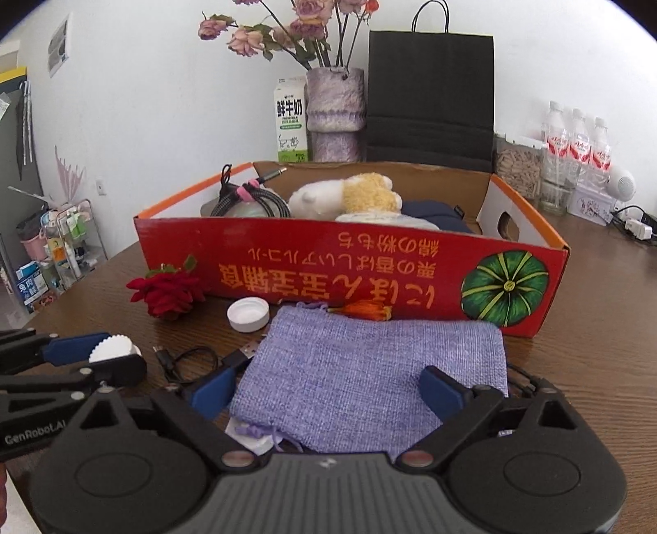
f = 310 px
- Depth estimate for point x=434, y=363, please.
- About 16.0 cm
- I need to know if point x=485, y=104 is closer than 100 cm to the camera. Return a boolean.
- True
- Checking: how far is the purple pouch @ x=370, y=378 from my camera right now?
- About 15.6 cm
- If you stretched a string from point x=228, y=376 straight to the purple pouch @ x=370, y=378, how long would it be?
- About 7.2 cm
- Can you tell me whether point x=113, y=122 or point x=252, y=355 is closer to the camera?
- Point x=252, y=355
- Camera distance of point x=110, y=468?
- About 4.2 cm
